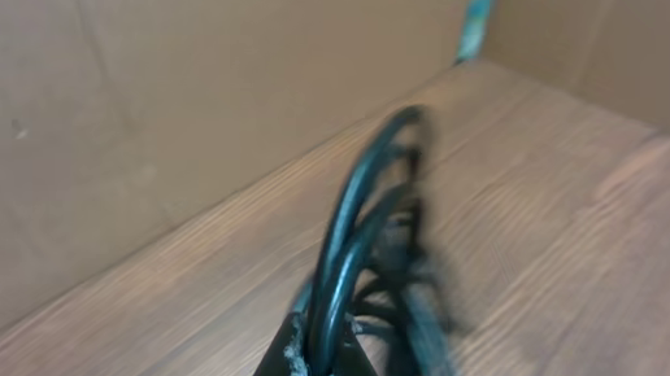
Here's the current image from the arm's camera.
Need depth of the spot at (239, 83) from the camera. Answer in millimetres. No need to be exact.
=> ~552 mm
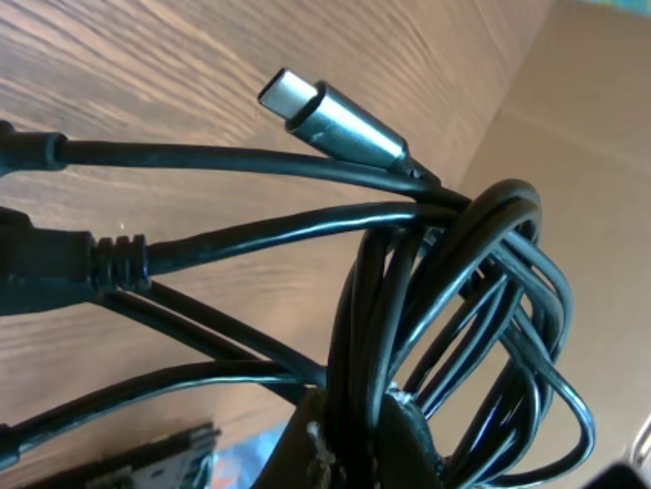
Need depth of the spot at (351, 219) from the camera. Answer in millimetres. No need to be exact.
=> ~98 mm
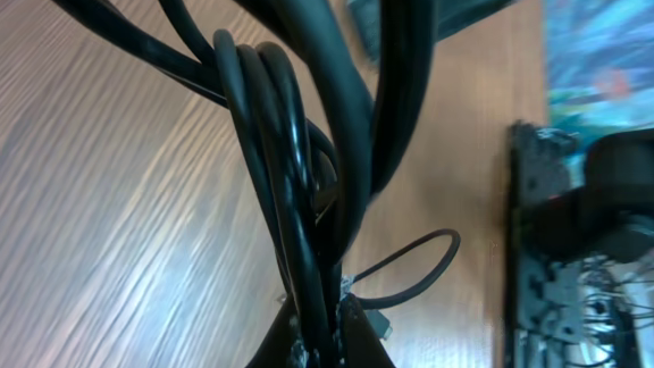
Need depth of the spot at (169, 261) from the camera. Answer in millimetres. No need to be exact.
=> ~311 mm
